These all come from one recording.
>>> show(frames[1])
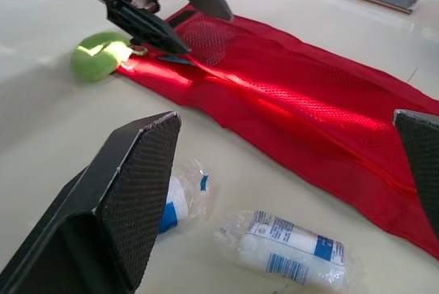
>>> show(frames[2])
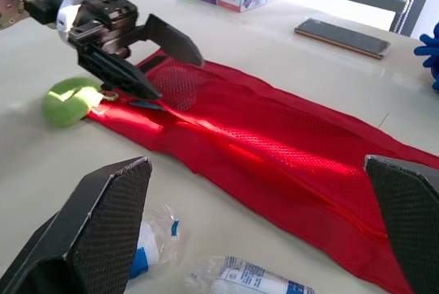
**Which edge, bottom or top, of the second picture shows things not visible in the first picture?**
top

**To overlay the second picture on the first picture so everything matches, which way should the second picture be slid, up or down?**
up

